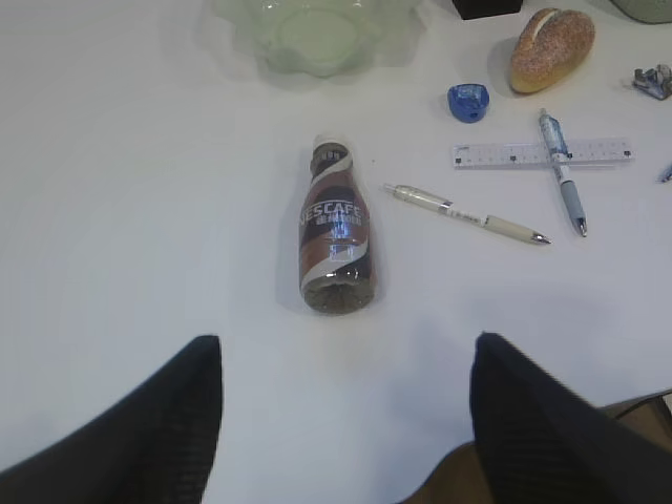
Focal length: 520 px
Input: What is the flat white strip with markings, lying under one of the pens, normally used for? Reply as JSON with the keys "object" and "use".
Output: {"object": "ruler", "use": "measuring lengths and drawing straight lines"}
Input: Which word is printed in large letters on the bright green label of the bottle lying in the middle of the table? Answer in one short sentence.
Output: The label is brown rather than bright green, and the word on it is NESCAFE.
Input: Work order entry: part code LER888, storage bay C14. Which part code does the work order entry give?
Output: LER888
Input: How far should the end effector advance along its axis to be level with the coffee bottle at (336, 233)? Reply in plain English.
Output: The coffee bottle at (336, 233): 9.8 inches.
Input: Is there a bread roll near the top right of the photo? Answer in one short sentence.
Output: Yes, a brown bread roll is near the top right.
